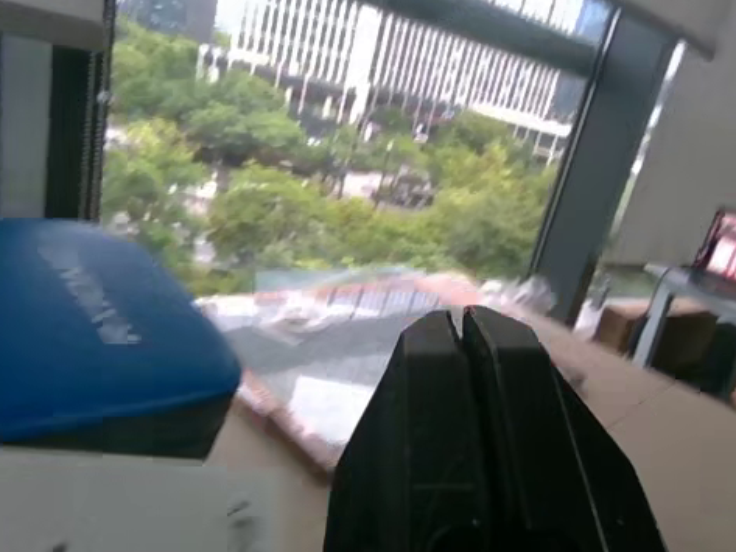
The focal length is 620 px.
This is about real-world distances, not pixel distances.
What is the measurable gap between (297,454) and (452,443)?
1.323 feet

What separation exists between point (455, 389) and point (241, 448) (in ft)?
1.334

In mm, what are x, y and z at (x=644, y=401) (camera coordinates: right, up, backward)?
(348, -158, -742)

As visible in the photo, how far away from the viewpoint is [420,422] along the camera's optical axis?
0.217 ft

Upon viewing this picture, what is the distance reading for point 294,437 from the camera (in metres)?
0.457

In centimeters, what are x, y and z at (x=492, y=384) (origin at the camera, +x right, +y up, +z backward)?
(1.5, -1.3, -7.1)

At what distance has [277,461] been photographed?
17.27 inches

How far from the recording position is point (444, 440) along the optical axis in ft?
0.211

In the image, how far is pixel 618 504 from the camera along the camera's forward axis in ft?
0.195

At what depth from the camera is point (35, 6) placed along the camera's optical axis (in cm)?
62.1

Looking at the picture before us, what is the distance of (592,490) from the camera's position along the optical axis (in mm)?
60

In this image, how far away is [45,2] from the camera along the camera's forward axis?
24.65 inches

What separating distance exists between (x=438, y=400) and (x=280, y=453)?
1.320 feet

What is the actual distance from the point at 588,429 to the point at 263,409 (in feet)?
1.455

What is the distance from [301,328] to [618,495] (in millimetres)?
590

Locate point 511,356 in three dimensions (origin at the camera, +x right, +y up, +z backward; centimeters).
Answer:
(1.8, -1.0, -7.4)

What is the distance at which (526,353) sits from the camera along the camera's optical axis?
7.5cm
